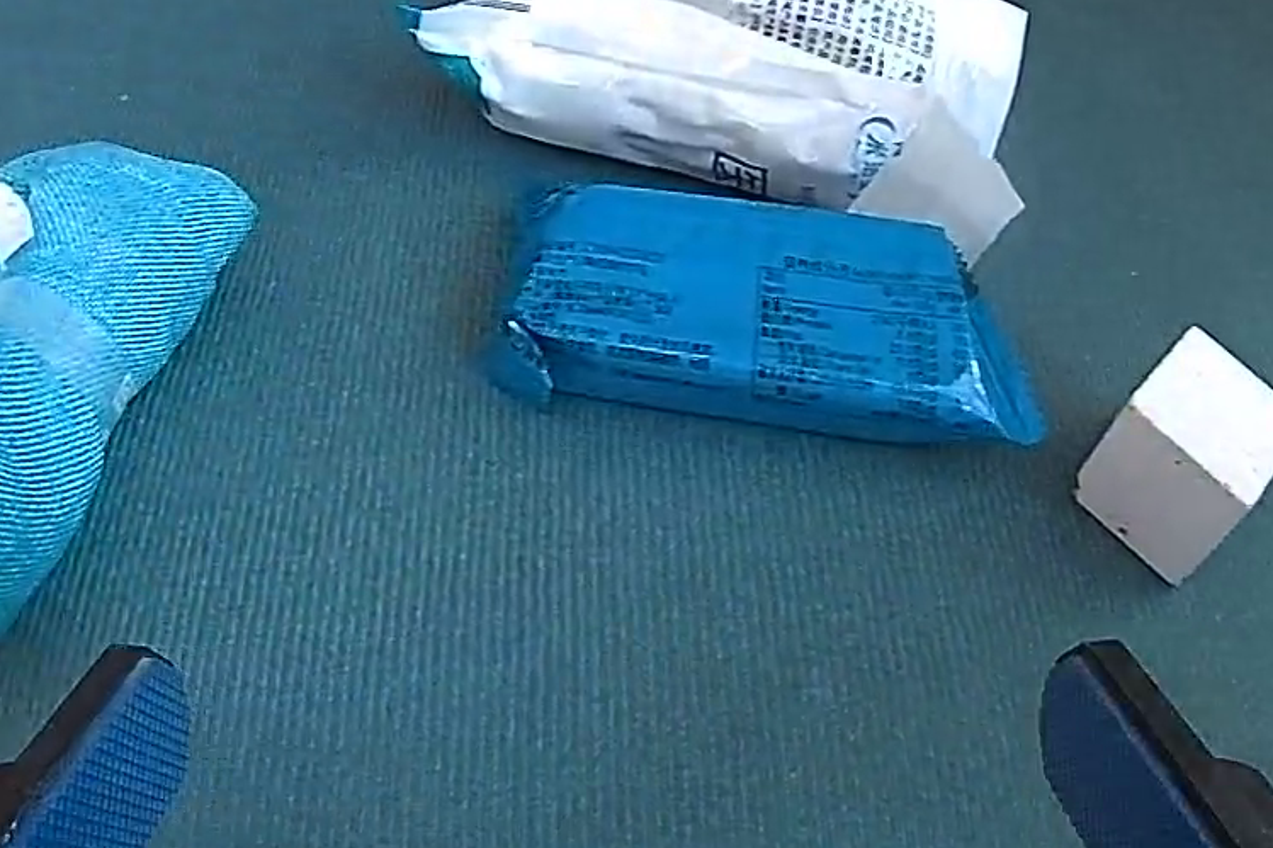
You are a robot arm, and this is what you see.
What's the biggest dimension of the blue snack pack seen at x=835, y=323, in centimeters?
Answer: About 9.5 cm.
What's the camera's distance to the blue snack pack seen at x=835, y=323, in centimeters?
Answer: 18.9 cm, roughly.
